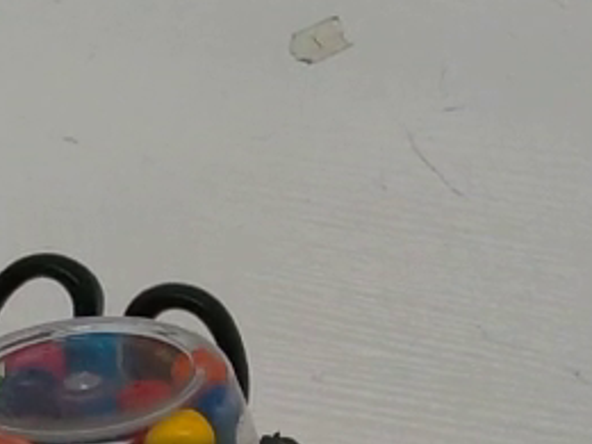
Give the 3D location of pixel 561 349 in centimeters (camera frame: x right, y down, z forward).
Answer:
(9.5, 4.7, 34.4)

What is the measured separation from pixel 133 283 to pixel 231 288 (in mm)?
39

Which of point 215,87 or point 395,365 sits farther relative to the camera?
point 215,87

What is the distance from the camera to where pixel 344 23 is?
1.441ft

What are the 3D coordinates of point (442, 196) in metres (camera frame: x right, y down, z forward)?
(0.058, -0.009, 0.383)

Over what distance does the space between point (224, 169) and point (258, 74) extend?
0.186 ft

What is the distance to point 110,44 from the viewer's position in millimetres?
427

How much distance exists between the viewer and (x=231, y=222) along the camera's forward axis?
1.214ft

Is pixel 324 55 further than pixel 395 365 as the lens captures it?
Yes

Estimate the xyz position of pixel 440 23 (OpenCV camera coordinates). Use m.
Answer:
(0.063, -0.088, 0.441)

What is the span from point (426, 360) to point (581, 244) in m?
0.082

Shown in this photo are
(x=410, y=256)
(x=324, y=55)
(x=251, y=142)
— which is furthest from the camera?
(x=324, y=55)

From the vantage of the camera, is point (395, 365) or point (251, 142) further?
point (251, 142)

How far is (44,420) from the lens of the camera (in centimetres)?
11.7

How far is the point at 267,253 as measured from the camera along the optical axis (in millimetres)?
361

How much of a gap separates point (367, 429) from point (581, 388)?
0.256 ft

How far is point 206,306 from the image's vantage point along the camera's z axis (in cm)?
34.4

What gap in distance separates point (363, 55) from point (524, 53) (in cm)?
7.0

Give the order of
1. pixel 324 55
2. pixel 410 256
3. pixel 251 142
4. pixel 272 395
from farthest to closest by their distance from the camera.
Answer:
pixel 324 55
pixel 251 142
pixel 410 256
pixel 272 395

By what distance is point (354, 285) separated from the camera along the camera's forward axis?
355 mm

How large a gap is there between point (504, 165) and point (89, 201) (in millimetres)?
172

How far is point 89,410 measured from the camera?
119 mm

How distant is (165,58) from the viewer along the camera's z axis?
42.3 centimetres
